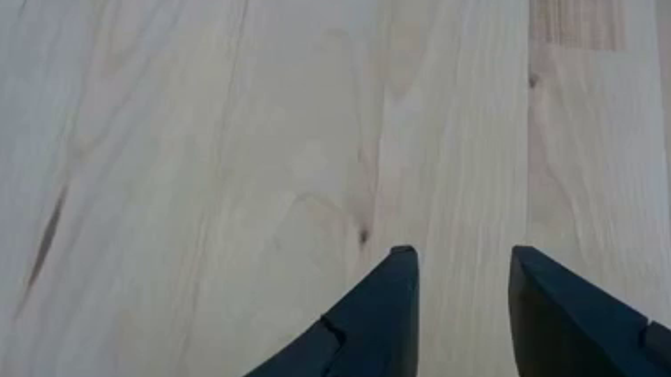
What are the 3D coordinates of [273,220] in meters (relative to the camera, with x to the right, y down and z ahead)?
(-0.017, 0.009, 0.170)

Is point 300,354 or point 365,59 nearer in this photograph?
point 300,354

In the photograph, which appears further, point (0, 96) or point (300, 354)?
point (0, 96)

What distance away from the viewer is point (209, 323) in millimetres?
162

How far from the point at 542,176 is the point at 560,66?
0.040 m

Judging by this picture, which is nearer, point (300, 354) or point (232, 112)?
point (300, 354)

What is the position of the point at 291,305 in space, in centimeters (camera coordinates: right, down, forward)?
(-1.2, 3.3, 16.4)

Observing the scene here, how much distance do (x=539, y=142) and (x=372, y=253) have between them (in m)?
0.065

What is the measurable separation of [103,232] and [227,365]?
51 millimetres

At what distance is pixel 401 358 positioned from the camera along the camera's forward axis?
0.080m

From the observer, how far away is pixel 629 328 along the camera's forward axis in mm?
69

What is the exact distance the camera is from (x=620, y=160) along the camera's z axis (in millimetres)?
178

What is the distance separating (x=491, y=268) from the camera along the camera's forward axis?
6.61 inches

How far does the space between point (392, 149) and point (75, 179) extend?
9.2cm

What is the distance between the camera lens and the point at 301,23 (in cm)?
18.7

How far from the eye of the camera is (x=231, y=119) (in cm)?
17.8

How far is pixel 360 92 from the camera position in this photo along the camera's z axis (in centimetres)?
18.1

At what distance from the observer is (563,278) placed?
0.084 m

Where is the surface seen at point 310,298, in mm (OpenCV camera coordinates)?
(-6, 31, 165)

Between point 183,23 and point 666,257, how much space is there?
6.67 inches

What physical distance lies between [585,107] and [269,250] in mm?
112
